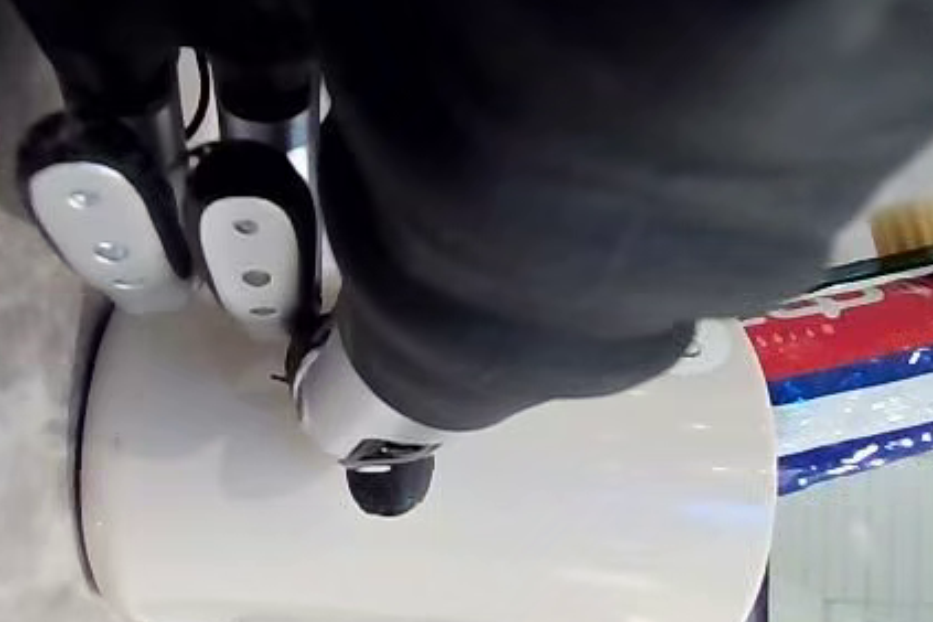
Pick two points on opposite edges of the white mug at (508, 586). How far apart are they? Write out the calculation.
True span: about 14.8 cm
Edges: (96, 575), (755, 594)
Span in the image = sqrt((755 - 96)^2 + (594 - 575)^2) = 659 px
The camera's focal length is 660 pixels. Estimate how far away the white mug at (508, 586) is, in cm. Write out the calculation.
Depth = focal length * true span / span in the image = 660 * 14.8 / 659 = 14.8 cm
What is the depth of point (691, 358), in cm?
14.5
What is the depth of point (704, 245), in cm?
6.6
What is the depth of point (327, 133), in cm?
7.9
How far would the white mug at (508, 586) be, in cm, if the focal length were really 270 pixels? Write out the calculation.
Depth = focal length * true span / span in the image = 270 * 14.8 / 659 = 6.1 cm
